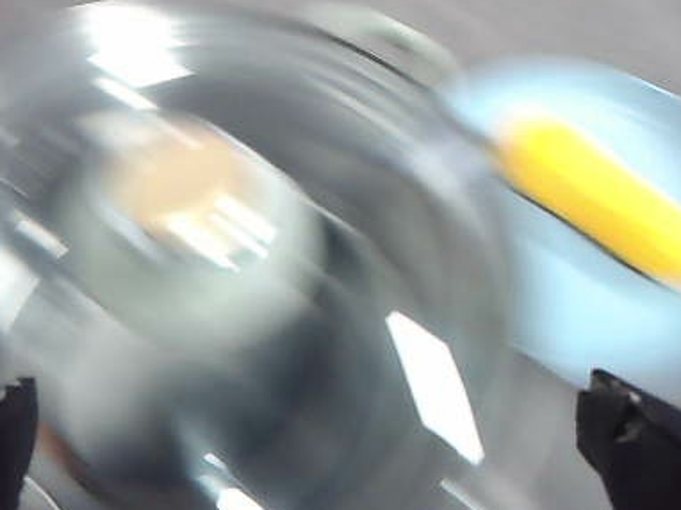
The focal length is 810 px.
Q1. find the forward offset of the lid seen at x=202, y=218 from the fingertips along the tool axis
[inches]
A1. 3.8

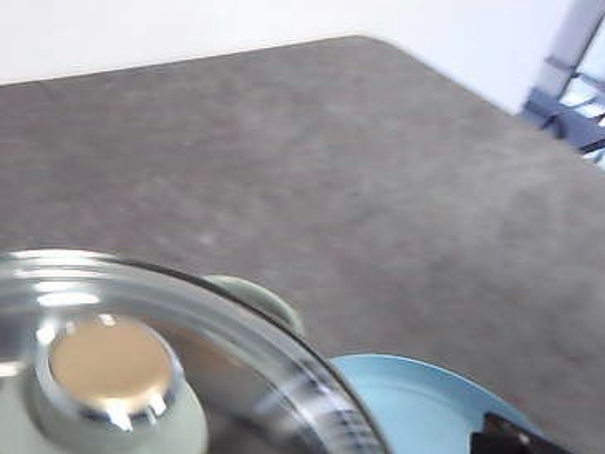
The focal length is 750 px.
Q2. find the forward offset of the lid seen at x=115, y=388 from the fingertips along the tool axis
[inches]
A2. 3.7

